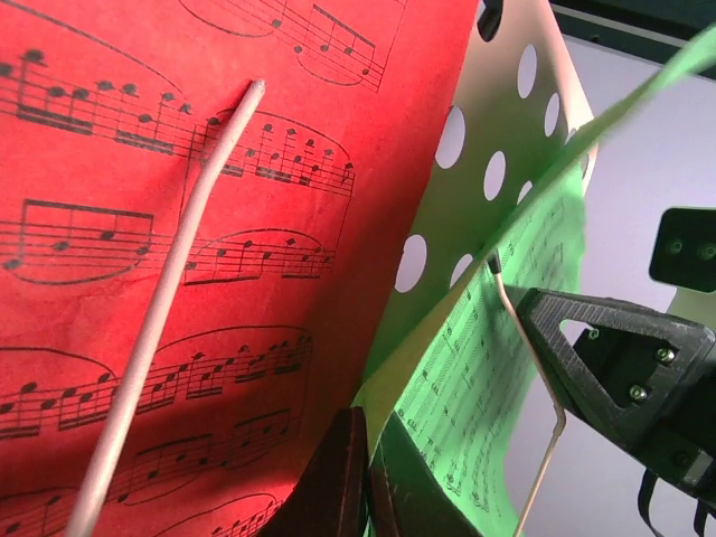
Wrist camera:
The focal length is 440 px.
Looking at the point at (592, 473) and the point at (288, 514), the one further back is the point at (592, 473).
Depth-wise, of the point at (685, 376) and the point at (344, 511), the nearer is the point at (344, 511).
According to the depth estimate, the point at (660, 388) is 7.5 inches from the camera.
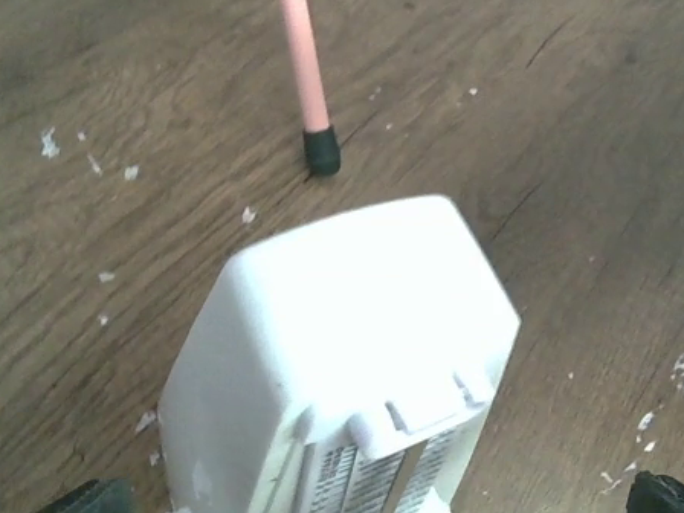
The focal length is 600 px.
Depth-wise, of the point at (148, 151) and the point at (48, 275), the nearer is the point at (48, 275).
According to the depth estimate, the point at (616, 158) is 15.2 inches from the camera.
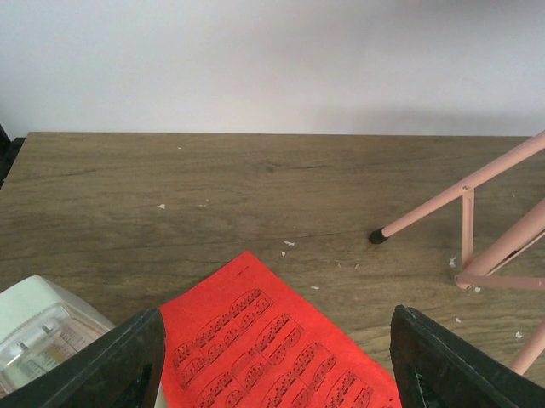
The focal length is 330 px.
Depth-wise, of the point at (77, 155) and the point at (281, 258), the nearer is the point at (281, 258).
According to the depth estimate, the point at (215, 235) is 17.6 inches from the camera.
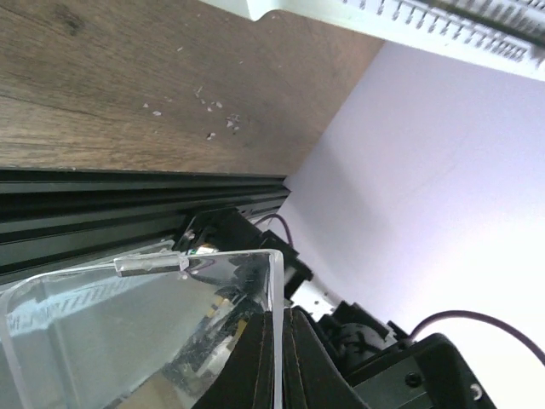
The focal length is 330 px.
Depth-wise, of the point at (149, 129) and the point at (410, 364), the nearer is the point at (410, 364).
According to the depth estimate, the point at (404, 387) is 6.9 inches from the camera.
